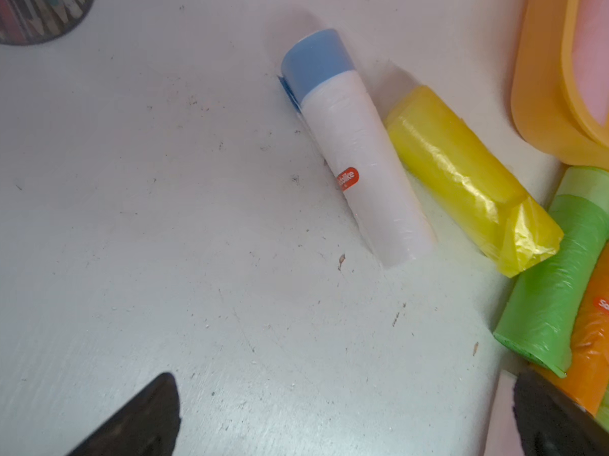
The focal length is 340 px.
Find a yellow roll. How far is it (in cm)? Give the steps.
Location: (477, 190)
Edge pixels: (398, 104), (540, 260)
Size in pixels = √((540 - 398)² + (260 - 104)²) = 211 px
Physical size ≈ 13.6 cm
Depth = focal length · physical size / size in pixels = 340 · 13.6 / 211 = 21.9 cm
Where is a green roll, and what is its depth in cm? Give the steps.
Location: (534, 326)
Edge pixels: (527, 358), (607, 172)
Size in pixels = √((607 - 527)² + (358 - 172)²) = 202 px
Physical size ≈ 14.8 cm
Depth = focal length · physical size / size in pixels = 340 · 14.8 / 202 = 24.9 cm
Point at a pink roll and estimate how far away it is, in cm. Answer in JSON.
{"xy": [602, 11], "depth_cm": 27.2}
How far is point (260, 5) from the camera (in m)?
0.244
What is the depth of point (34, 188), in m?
0.197
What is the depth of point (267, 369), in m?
0.219
